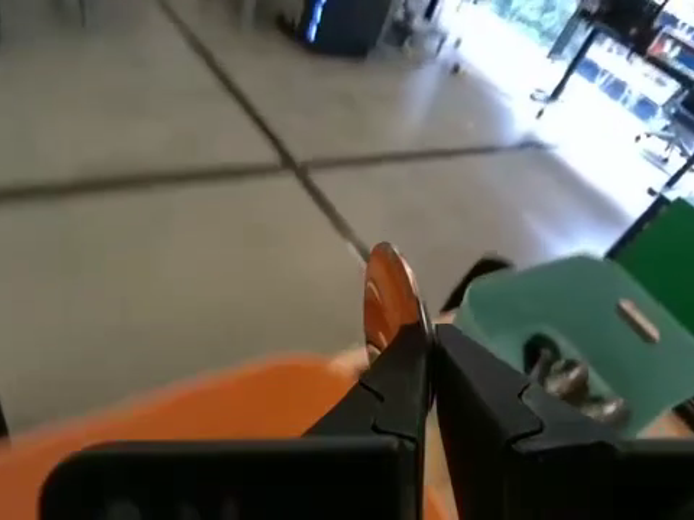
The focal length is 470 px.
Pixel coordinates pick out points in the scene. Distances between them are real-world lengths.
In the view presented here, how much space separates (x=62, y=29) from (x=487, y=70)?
10.285 ft

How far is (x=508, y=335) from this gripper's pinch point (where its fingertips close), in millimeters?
476

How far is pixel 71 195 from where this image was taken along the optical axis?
1.571 meters

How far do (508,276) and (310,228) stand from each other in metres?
1.429

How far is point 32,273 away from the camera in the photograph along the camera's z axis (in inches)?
52.49

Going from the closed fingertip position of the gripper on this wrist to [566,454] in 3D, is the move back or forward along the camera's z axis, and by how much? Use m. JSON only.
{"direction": "back", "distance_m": 0.065}

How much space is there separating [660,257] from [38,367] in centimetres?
195.0

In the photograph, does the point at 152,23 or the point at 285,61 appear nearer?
the point at 152,23

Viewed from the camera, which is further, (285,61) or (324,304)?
(285,61)

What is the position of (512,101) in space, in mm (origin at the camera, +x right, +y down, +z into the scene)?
(1359, -1296, 3735)

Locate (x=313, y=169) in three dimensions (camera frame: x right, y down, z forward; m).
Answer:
(-0.147, -0.405, 2.128)

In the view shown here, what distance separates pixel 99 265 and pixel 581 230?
239.7 cm

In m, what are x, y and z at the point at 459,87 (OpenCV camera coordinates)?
(0.869, -1.332, 3.556)

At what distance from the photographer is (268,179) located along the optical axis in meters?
1.966

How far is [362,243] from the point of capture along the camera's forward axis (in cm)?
187.2

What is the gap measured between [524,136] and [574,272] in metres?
3.087

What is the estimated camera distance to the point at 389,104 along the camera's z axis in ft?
9.568

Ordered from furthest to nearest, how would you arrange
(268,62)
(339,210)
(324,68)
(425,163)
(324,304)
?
(324,68) → (268,62) → (425,163) → (339,210) → (324,304)

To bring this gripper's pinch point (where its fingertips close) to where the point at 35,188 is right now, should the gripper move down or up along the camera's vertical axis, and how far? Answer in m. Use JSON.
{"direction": "up", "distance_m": 0.244}

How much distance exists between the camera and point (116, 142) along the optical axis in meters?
1.829

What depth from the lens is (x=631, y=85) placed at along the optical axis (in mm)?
3769

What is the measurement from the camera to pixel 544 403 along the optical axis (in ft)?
0.214

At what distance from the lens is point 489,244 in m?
2.178

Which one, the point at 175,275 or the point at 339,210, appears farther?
the point at 339,210

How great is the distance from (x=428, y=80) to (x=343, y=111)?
1.173 meters

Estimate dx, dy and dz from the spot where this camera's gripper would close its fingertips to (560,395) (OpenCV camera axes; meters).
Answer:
(0.214, 0.128, 0.384)

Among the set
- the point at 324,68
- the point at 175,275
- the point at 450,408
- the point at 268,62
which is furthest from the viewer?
the point at 324,68
